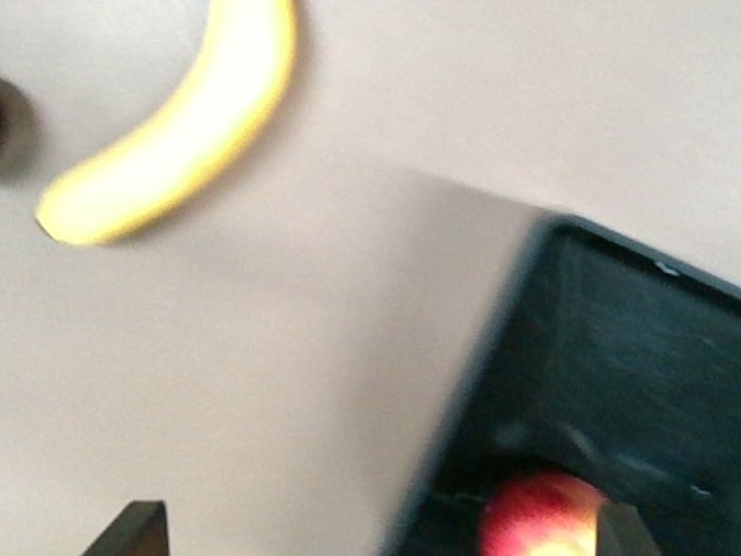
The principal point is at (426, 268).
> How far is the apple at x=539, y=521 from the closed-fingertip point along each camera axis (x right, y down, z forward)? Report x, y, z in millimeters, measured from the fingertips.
(65, 61, 188)
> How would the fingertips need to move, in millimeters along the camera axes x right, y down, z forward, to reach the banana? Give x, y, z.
(-83, -154, 191)
